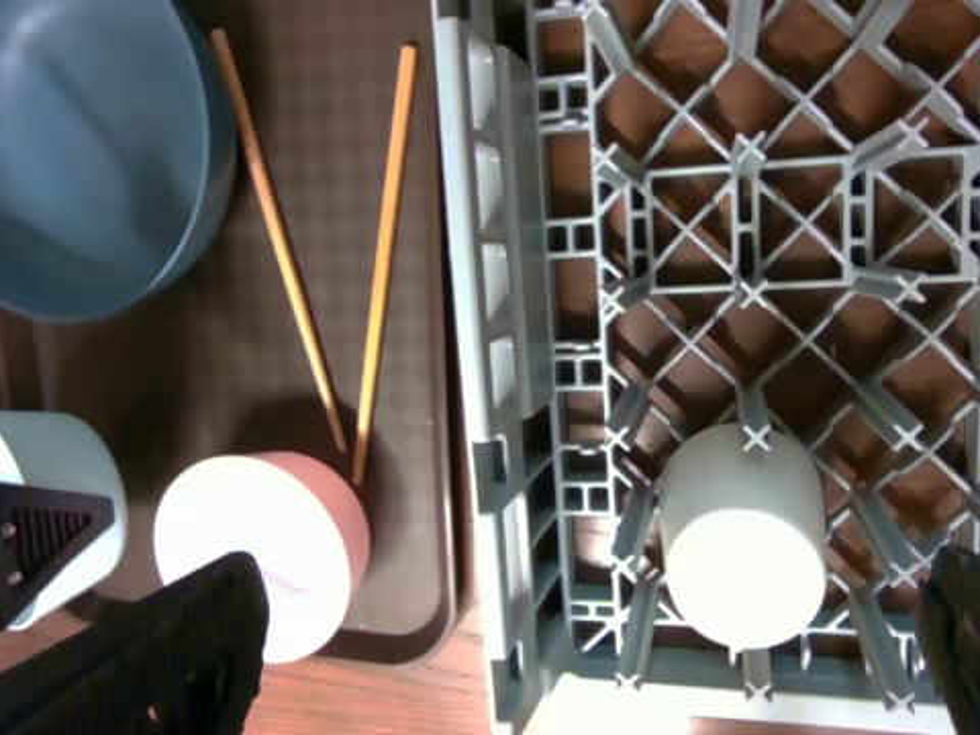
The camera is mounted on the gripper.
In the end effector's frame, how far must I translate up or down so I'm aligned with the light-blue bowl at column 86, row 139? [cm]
up 3
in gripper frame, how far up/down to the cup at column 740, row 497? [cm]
down 8
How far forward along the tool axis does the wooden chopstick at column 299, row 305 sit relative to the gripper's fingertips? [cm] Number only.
28
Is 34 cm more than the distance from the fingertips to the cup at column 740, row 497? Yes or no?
yes
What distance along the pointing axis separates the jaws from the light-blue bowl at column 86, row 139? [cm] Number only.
33
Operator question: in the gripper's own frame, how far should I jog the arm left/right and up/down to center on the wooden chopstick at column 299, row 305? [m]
left 0.16, down 0.05
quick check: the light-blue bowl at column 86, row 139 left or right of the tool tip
left
